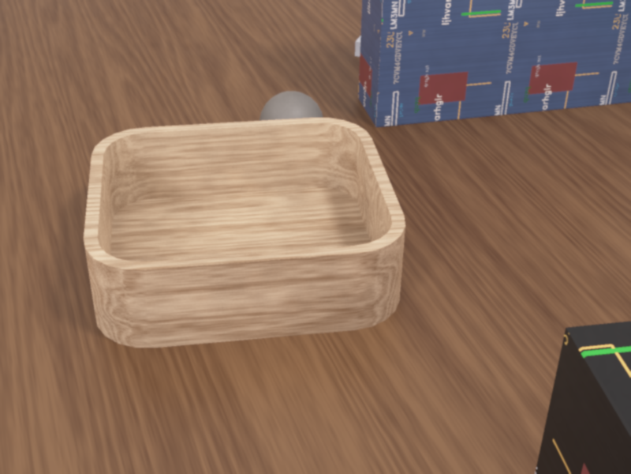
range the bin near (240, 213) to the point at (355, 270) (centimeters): 15.2
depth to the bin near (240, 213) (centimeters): 67.0
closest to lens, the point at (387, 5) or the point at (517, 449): point at (517, 449)
